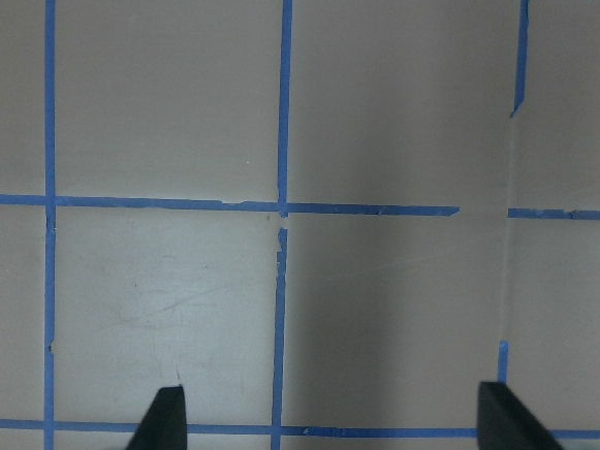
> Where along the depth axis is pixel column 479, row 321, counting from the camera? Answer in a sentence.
The range from the camera to pixel column 479, row 321 is 515 mm.
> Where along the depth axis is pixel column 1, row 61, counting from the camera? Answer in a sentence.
The range from the camera to pixel column 1, row 61 is 478 mm.
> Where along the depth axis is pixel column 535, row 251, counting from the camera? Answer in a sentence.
The range from the camera to pixel column 535, row 251 is 512 mm.
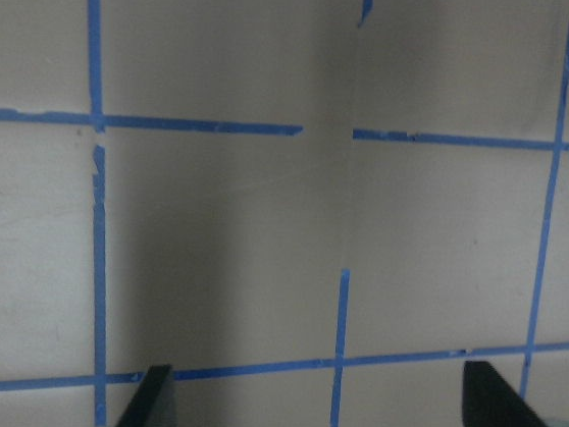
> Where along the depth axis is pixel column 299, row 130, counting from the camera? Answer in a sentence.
The range from the camera to pixel column 299, row 130 is 452 mm.
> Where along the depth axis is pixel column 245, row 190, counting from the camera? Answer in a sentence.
The range from the camera to pixel column 245, row 190 is 450 mm.
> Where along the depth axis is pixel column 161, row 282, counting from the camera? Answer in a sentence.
The range from the camera to pixel column 161, row 282 is 447 mm.
